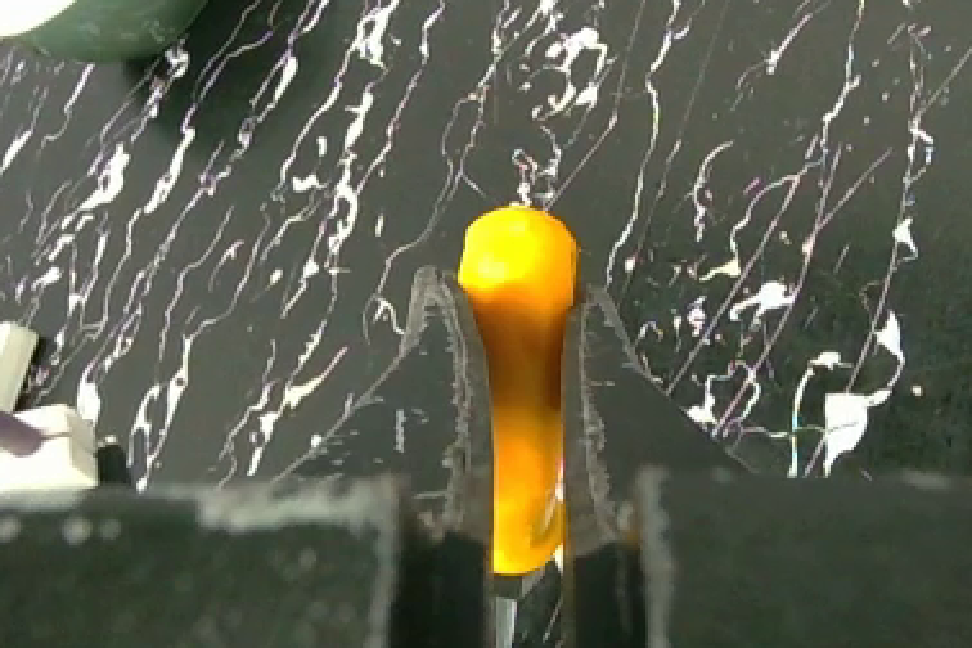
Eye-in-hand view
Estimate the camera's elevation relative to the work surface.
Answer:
297 mm
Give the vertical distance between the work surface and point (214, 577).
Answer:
271 mm
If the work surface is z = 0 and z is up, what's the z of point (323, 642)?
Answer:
269 mm
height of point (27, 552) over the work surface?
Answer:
274 mm
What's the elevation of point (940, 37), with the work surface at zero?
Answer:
0 mm
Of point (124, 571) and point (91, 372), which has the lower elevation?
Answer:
Point (91, 372)
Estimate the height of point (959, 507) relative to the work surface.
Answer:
257 mm
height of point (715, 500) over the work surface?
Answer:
262 mm
